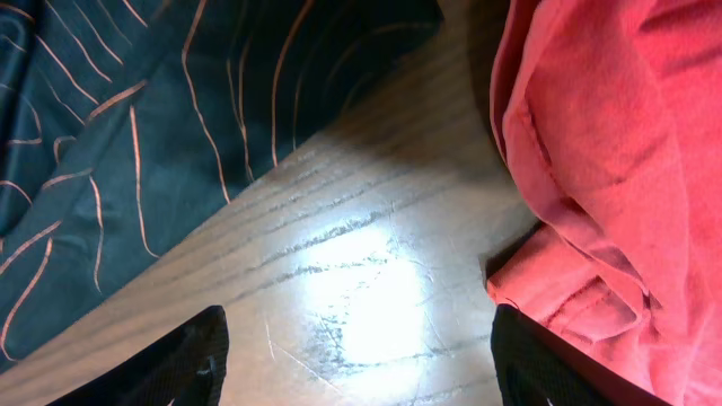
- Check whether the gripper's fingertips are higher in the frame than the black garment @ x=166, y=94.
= No.
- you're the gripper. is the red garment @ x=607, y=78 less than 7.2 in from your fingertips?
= Yes.
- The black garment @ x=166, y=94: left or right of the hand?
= left
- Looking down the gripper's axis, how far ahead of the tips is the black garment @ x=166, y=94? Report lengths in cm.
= 5.3
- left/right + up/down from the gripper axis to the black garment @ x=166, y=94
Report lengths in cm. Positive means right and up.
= [-6.4, 5.3]
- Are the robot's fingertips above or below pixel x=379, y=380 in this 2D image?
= Above.
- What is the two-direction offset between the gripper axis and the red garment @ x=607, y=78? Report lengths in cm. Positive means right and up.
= [7.4, 6.0]
